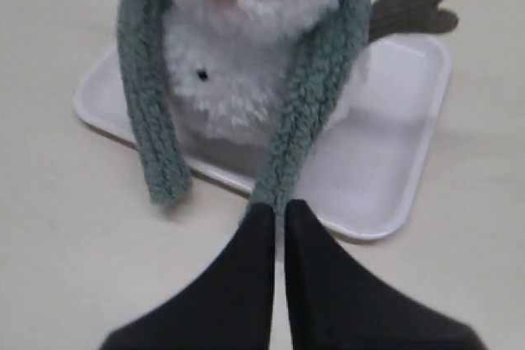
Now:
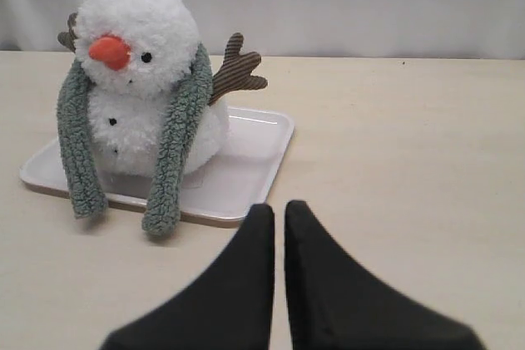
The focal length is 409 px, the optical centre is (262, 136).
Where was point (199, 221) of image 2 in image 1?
hidden
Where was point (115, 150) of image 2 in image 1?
[204, 116]
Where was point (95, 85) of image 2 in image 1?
[175, 6]
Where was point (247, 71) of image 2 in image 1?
[433, 4]
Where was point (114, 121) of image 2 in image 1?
[205, 76]
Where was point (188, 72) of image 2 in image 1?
[335, 7]
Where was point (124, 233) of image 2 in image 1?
[212, 225]
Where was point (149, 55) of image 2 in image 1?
out of view
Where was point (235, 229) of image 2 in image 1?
[364, 246]
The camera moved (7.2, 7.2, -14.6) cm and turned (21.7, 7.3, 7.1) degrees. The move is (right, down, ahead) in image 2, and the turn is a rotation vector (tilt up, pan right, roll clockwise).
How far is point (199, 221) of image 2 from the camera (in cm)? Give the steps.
Same point in image 1: hidden, so can't triangulate
Depth ≈ 37.9 cm
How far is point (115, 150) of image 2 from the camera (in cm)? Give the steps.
Same point in image 1: (204, 116)
Lens distortion: small
Corrected for the turn = (204, 116) rotated by (-21.7, -7.3, -7.1) degrees = (152, 289)
Parallax in y = 289 − 150 = 139 px
Pixels from centre = 289 − 136 = 153 px
Depth = (focal length × move down − pixels from centre × move ahead) / parallax = (409 × 7.2 − 153 × (-14.6)) / 139 = (2944.8 − (-2233.8)) / 139 = 5178.6 / 139 = 37.3 cm
